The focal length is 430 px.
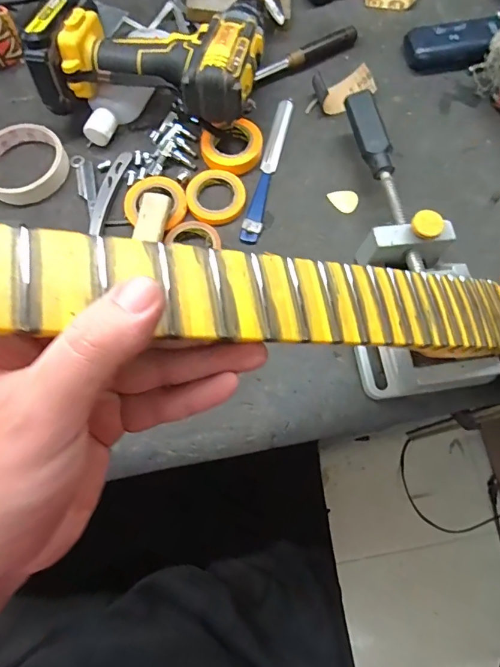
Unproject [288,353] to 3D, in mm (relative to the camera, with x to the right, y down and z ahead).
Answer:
(33, 17, 367)

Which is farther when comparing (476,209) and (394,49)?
(394,49)

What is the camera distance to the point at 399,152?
0.44 meters

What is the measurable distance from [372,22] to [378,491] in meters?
0.95

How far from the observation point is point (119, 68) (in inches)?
15.96

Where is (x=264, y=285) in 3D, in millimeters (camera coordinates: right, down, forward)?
(7, -24, 219)

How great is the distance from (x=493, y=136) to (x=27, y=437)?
0.50m

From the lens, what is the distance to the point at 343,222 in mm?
413

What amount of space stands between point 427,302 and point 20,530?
25.6cm

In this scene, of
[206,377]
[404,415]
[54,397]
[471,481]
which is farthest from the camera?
[471,481]

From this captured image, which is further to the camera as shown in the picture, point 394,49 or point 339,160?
point 394,49

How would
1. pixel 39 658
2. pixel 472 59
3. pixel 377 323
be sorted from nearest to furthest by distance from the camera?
pixel 377 323, pixel 39 658, pixel 472 59

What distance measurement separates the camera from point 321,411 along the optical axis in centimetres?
35.8

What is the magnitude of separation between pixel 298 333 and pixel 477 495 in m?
1.03

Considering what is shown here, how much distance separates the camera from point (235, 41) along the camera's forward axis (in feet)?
1.27

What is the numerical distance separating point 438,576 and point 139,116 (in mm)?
1103

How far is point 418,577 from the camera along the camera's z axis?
39.02 inches

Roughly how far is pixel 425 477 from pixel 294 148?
2.937ft

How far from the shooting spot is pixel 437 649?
93.4cm

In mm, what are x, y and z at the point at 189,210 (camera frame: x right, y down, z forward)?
(-58, -119, 415)

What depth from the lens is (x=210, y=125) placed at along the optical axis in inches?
17.05

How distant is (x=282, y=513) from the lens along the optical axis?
0.59 metres

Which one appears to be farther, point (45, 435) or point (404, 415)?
point (404, 415)
